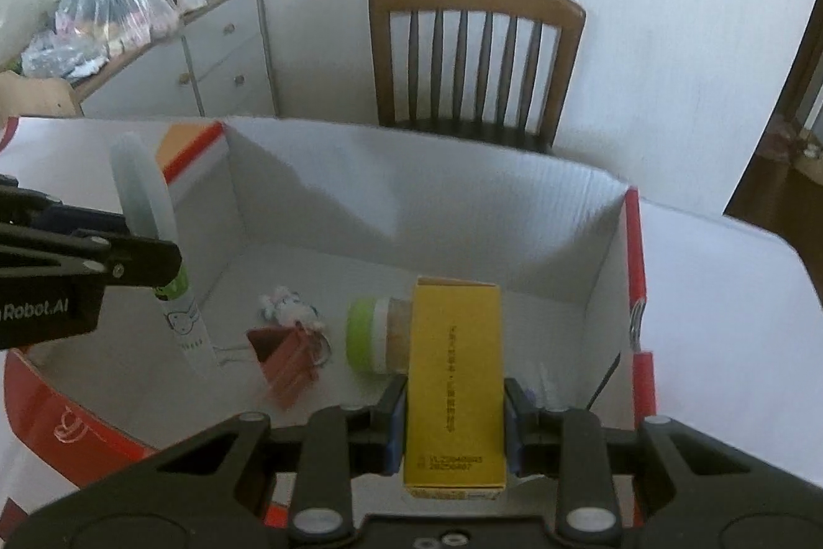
Hit the red binder clip from its left side, as seen in the image: would it move toward the picture's middle?
Answer: yes
Would the red binder clip mostly fit inside a crop of the image's right half?
Answer: no
After a top-bottom mirror of this image, would the part of the plastic bag at (112, 11) sit in the left or right half?
Answer: left
